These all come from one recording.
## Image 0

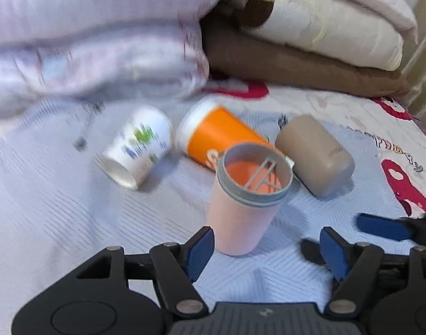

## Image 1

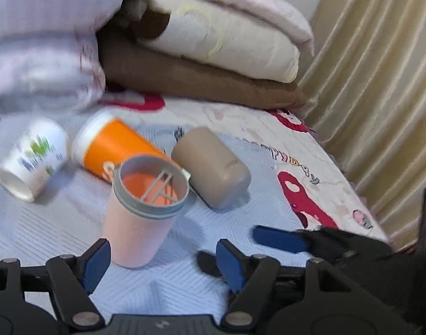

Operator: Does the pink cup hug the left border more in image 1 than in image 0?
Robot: yes
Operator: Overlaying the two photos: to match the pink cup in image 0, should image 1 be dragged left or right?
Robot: right
